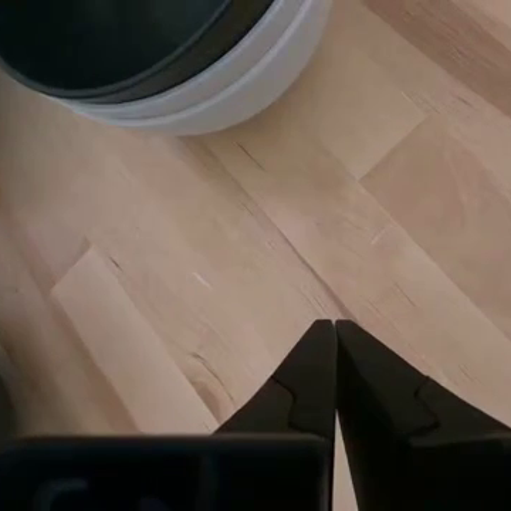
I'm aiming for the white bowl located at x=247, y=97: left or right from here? left
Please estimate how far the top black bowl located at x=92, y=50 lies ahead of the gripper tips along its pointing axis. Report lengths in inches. about 6.0 in
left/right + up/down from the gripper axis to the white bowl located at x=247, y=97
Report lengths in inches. 1.3 in to the left and 2.0 in up
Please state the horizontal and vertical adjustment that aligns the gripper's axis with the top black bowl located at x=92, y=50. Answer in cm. 11.2 cm to the left and 7.3 cm up
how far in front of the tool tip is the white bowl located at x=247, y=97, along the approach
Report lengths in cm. about 11.1 cm
